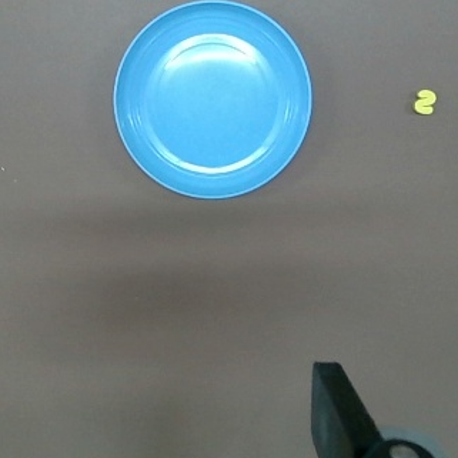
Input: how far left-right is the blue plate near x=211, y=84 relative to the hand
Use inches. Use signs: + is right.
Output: +1.4
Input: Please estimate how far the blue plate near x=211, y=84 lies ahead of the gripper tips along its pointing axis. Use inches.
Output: 16.3
